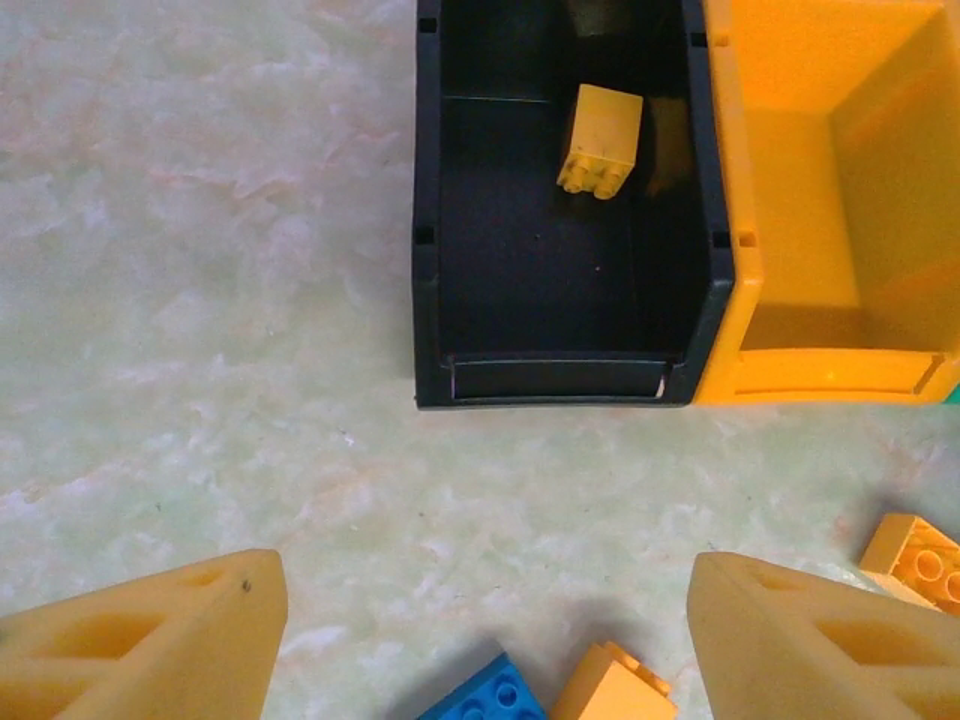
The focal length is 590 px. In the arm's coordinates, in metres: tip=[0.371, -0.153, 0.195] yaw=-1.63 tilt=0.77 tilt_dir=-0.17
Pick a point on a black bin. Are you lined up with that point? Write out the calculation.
Black bin: at (555, 296)
Spot straight below the gripper: (443, 524)
Offset right in the picture ≈ 0.052 m
Offset up in the picture ≈ 0.109 m
Picture right, in the arm's axes = (cos(yaw), sin(yaw)) = (cos(-1.63), sin(-1.63)) = (-0.059, -0.998)
Picture up, in the arm's axes = (-sin(yaw), cos(yaw)) = (0.998, -0.059)
Move = offset right · picture right + offset up · picture up = 0.052 · (-0.059, -0.998) + 0.109 · (0.998, -0.059) = (0.106, -0.058) m
Target = tip + move = (0.371, -0.153) + (0.106, -0.058) = (0.477, -0.211) m
Distance to move = √(0.106² + (-0.058)²) = 0.121 m
Lined up (within 0.02 m)? 0.121 ≥ 0.02, so no
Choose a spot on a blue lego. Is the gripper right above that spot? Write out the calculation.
Blue lego: at (495, 693)
Spot straight below the gripper: (443, 524)
Offset right in the picture ≈ 0.022 m
Offset up in the picture ≈ -0.065 m
Picture right, in the arm's axes = (cos(yaw), sin(yaw)) = (cos(-1.63), sin(-1.63)) = (-0.059, -0.998)
Picture up, in the arm's axes = (-sin(yaw), cos(yaw)) = (0.998, -0.059)
Move = offset right · picture right + offset up · picture up = 0.022 · (-0.059, -0.998) + (-0.065) · (0.998, -0.059) = (-0.066, -0.018) m
Target = tip + move = (0.371, -0.153) + (-0.066, -0.018) = (0.305, -0.171) m
Distance to move = √((-0.066)² + (-0.018)²) = 0.068 m
Lined up (within 0.02 m)? 0.068 ≥ 0.02, so no
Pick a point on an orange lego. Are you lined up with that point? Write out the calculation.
Orange lego: at (911, 558)
Spot straight below the gripper: (443, 524)
Offset right in the picture ≈ 0.210 m
Offset up in the picture ≈ -0.013 m
Picture right, in the arm's axes = (cos(yaw), sin(yaw)) = (cos(-1.63), sin(-1.63)) = (-0.059, -0.998)
Picture up, in the arm's axes = (-sin(yaw), cos(yaw)) = (0.998, -0.059)
Move = offset right · picture right + offset up · picture up = 0.210 · (-0.059, -0.998) + (-0.013) · (0.998, -0.059) = (-0.025, -0.209) m
Target = tip + move = (0.371, -0.153) + (-0.025, -0.209) = (0.346, -0.362) m
Distance to move = √((-0.025)² + (-0.209)²) = 0.210 m
Lined up (within 0.02 m)? 0.210 ≥ 0.02, so no
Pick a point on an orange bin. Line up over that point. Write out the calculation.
Orange bin: at (837, 90)
Spot straight below the gripper: (443, 524)
Offset right in the picture ≈ 0.198 m
Offset up in the picture ≈ 0.223 m
Picture right, in the arm's axes = (cos(yaw), sin(yaw)) = (cos(-1.63), sin(-1.63)) = (-0.059, -0.998)
Picture up, in the arm's axes = (-sin(yaw), cos(yaw)) = (0.998, -0.059)
Move = offset right · picture right + offset up · picture up = 0.198 · (-0.059, -0.998) + 0.223 · (0.998, -0.059) = (0.211, -0.211) m
Target = tip + move = (0.371, -0.153) + (0.211, -0.211) = (0.582, -0.364) m
Distance to move = √(0.211² + (-0.211)²) = 0.298 m
Lined up before the move (within 0.02 m)? 0.298 ≥ 0.02, so no
